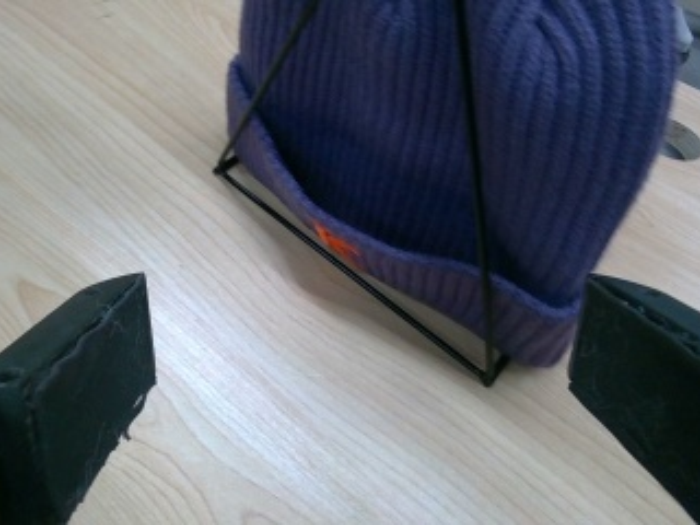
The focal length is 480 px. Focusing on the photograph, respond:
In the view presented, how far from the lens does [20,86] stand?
30.0 centimetres

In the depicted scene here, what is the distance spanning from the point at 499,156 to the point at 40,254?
22.0 cm

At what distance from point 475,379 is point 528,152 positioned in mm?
116

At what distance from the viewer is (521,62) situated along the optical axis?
5.50 inches

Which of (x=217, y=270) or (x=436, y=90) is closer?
(x=436, y=90)

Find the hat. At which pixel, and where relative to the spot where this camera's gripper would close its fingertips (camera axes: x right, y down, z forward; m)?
(449, 132), offset (0.036, -0.058, 0.070)

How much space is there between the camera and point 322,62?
0.195 metres

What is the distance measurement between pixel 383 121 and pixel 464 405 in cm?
13.0

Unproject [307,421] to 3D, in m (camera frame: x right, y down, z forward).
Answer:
(-0.019, 0.068, 0.204)

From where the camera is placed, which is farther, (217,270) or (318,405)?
(217,270)

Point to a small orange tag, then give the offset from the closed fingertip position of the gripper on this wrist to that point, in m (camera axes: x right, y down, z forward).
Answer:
[333, 241], offset (-0.010, -0.018, 0.111)

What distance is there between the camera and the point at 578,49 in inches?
5.43

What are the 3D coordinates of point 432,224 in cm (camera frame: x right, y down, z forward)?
(3.5, -1.7, 21.0)

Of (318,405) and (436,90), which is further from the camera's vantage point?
(318,405)

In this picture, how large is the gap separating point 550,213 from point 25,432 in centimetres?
15.8

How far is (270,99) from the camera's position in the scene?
0.225m

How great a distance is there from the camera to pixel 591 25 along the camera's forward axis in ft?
0.447

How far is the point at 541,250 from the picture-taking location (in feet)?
0.572

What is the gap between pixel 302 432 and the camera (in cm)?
20.1
